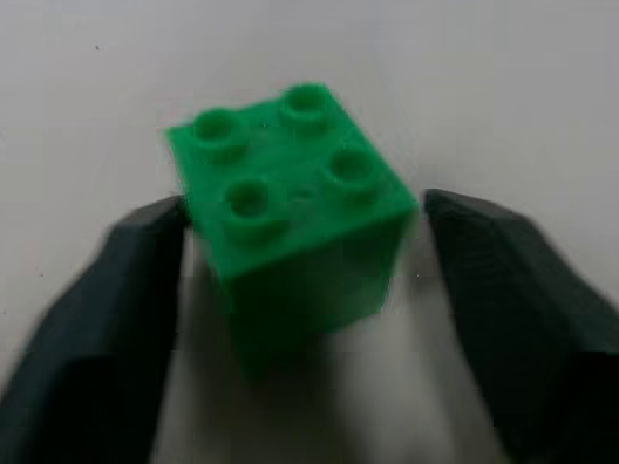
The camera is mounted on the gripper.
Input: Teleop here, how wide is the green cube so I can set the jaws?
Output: 3.4 cm.
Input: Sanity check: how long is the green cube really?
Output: 5.0 cm.
